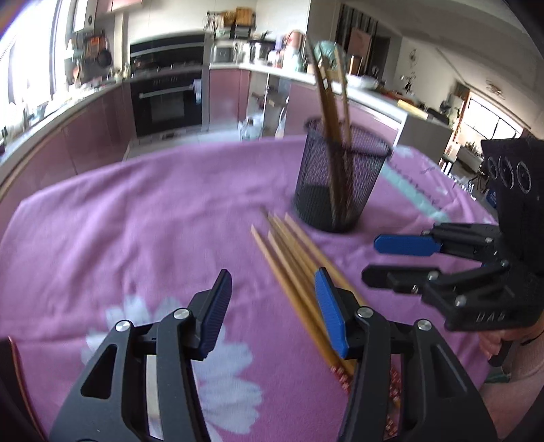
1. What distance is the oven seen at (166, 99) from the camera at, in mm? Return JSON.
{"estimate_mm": 1660}
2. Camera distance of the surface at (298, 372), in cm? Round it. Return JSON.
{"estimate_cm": 12}
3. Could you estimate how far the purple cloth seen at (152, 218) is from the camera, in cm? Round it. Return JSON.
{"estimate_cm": 20}
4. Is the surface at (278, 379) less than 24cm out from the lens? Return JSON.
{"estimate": true}
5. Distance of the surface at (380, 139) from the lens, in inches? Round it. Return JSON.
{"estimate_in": 7}
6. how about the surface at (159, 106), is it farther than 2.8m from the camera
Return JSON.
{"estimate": false}
